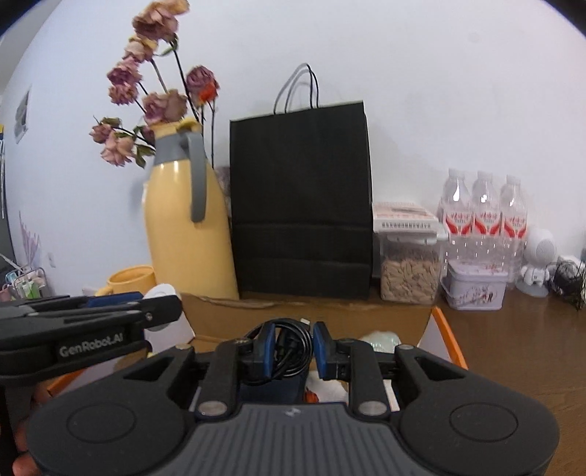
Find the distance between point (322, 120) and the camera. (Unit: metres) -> 0.39 m
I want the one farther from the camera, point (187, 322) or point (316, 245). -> Point (316, 245)
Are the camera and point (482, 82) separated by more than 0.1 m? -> Yes
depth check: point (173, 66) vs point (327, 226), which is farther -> Point (173, 66)
